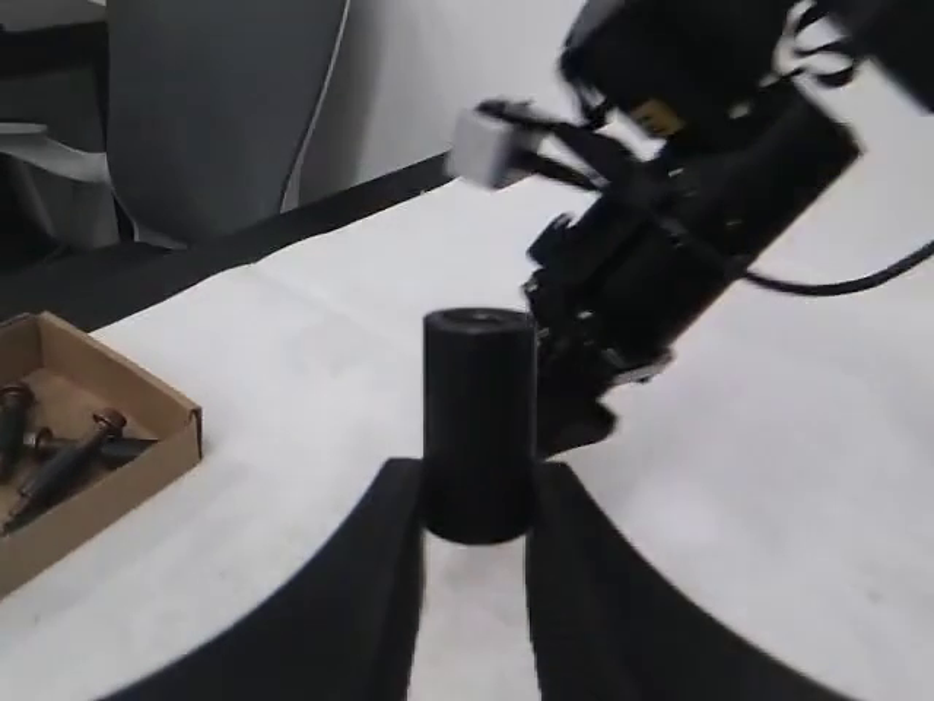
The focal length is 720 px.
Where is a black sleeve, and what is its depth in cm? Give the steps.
Position in the image: (479, 409)
Edges: (479, 308), (479, 544)
Size in the image = 544 - 308 = 236 px
Actual size: about 3.9 cm
Depth = focal length * actual size / size in the image = 720 * 3.9 / 236 = 11.9 cm
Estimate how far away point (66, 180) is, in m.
1.664
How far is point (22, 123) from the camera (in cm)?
110.3
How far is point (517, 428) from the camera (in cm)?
11.7
